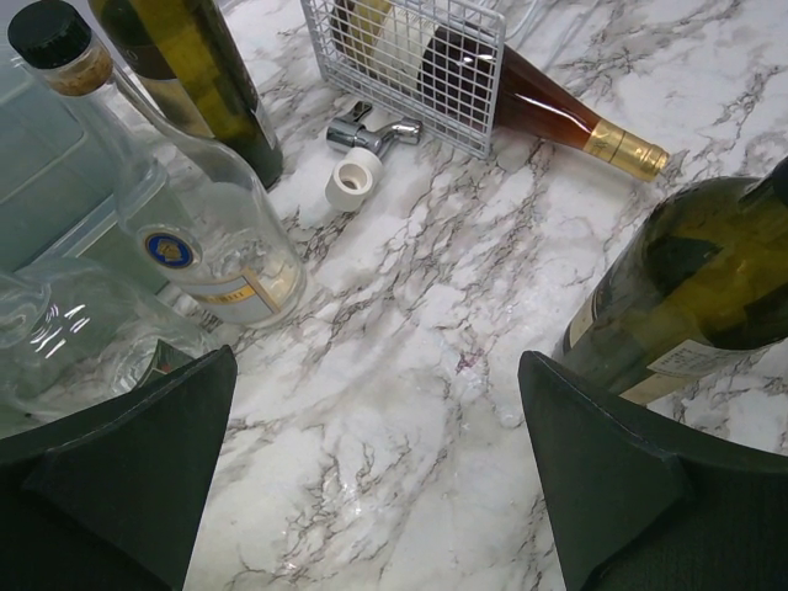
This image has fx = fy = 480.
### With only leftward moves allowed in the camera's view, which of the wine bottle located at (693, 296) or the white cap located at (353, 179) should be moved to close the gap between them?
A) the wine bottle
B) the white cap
A

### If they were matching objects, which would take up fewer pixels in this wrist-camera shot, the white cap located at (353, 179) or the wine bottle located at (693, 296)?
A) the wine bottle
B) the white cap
B

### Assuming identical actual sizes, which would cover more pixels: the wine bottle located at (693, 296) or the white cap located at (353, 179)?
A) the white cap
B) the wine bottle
B

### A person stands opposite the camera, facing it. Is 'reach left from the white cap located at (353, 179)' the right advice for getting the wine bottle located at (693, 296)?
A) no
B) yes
B

